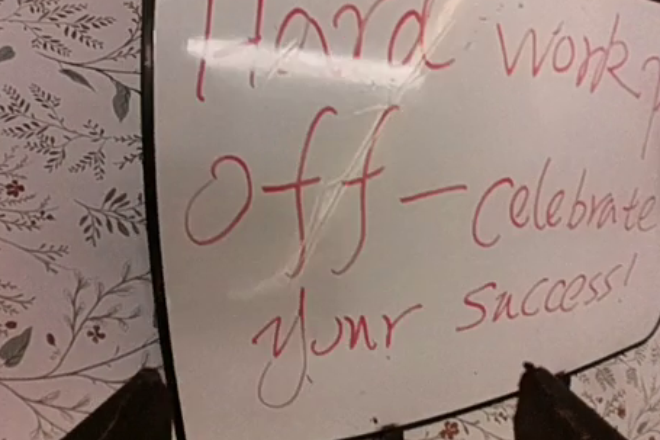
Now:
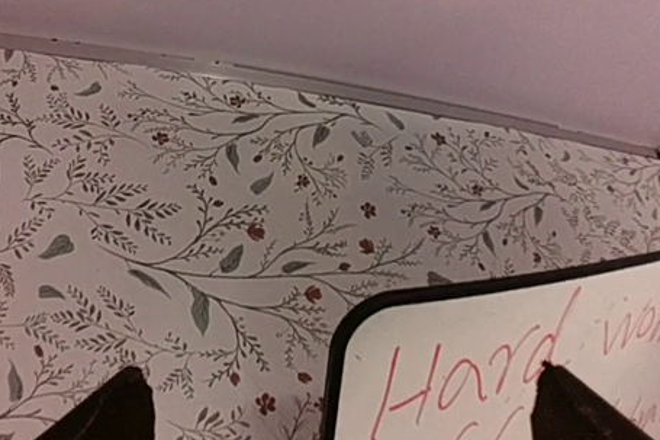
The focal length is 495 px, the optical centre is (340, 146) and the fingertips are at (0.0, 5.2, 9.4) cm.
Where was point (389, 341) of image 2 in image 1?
out of view
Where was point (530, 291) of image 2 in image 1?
out of view
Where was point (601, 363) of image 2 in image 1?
[505, 85]
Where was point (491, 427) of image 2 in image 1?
[356, 123]
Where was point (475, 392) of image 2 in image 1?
[321, 60]
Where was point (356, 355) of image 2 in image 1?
out of view
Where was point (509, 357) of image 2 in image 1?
[361, 25]
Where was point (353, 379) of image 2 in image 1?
[166, 5]
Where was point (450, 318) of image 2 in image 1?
out of view
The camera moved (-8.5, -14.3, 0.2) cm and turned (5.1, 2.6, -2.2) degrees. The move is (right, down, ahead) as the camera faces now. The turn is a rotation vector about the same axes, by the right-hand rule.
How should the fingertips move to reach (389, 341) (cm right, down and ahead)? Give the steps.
Match in image 1: out of view, so can't triangulate
Depth ≈ 19.6 cm
Right of the camera ≈ 2.0 cm
Down from the camera ≈ 8.2 cm
From the fingertips = (right, down, depth) − fingertips = (2.0, 8.2, 19.6) − (0.0, 5.2, 9.4) = (2.0, 3.0, 10.2) cm
If I closed now, would that point be between the fingertips? no
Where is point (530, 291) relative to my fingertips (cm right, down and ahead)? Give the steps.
Match in image 1: out of view, so can't triangulate
Depth ≈ 22.2 cm
Right of the camera ≈ 9.2 cm
Down from the camera ≈ 7.0 cm
From the fingertips = (right, down, depth) − fingertips = (9.2, 7.0, 22.2) − (0.0, 5.2, 9.4) = (9.2, 1.8, 12.8) cm
If I closed now, would that point be between the fingertips? no
